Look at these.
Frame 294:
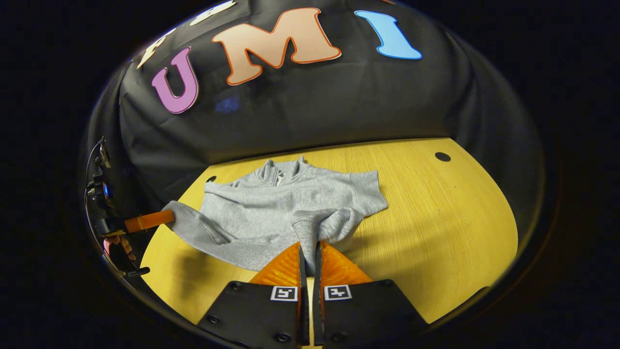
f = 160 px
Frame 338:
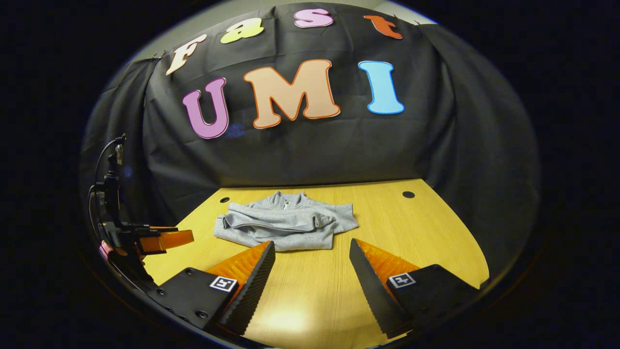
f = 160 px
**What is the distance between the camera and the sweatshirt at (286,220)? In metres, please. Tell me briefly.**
Close to 0.489 m.

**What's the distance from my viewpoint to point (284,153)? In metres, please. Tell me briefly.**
Roughly 0.685 m from the viewpoint.

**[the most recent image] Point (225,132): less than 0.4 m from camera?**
no

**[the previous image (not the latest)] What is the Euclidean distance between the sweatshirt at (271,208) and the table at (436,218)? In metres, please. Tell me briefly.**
Roughly 0.361 m.

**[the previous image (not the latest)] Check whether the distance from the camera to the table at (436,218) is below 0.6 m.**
yes

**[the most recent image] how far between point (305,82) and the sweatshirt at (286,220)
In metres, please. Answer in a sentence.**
I'd say 0.606 m.

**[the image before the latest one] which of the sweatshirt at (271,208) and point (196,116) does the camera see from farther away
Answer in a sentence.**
Point (196,116) is further.

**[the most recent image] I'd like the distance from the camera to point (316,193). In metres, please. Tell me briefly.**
0.698 m, roughly.

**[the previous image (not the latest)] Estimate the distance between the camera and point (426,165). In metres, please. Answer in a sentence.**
I'd estimate 0.377 m.

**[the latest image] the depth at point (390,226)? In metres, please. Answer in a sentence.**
Point (390,226) sits about 0.439 m away.

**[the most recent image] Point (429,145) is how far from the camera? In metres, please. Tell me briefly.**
Close to 0.586 m.

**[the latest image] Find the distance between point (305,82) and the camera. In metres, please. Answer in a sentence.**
I'd estimate 0.526 m.

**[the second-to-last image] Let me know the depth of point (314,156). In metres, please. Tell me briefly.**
Looks like 0.535 m.

